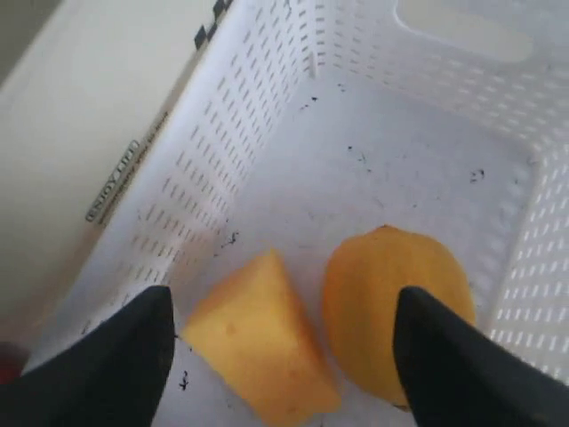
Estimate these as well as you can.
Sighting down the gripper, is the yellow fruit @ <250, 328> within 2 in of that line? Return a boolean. True
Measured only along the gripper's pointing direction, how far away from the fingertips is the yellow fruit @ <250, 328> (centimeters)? 3.7 cm
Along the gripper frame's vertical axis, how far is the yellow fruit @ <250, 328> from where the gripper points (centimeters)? Down 3.4 cm
